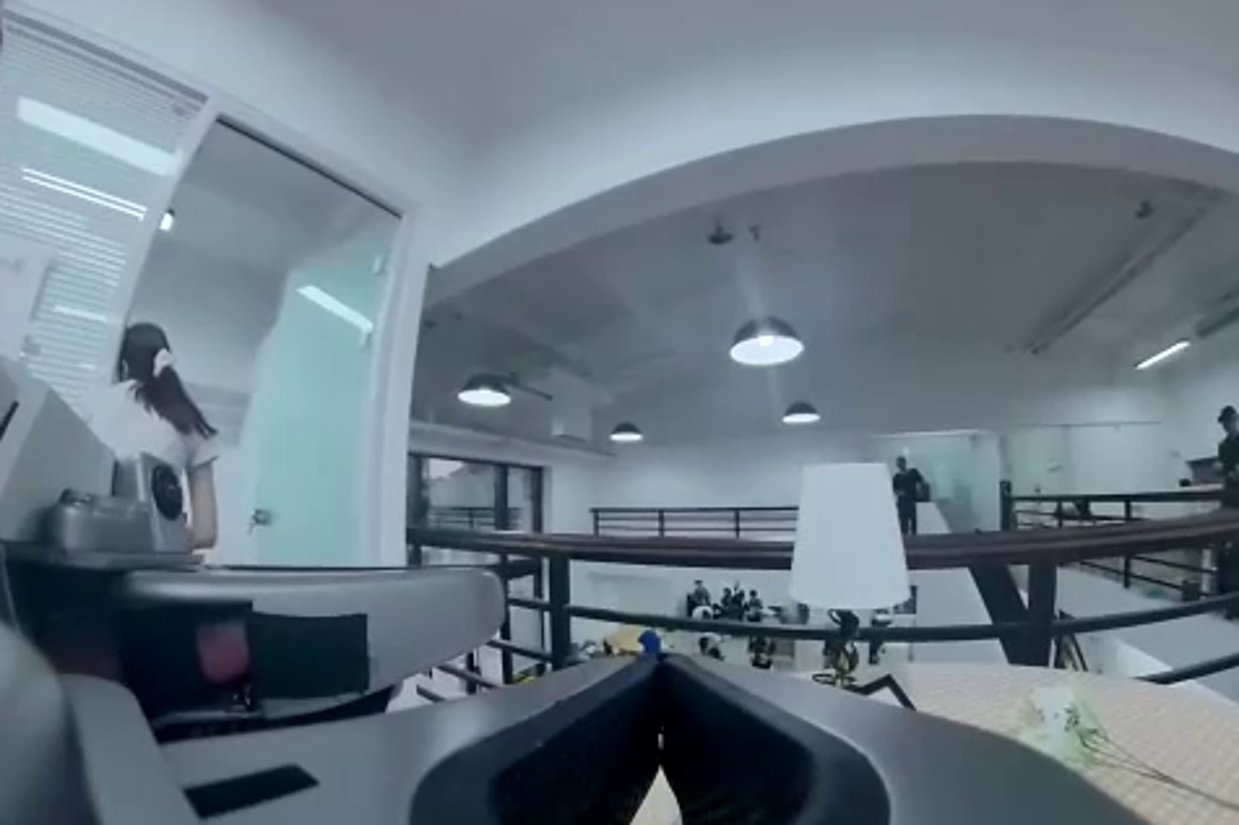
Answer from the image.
Compared to 3 inches, is the white lampshade at (849, 547) wider? Answer: yes
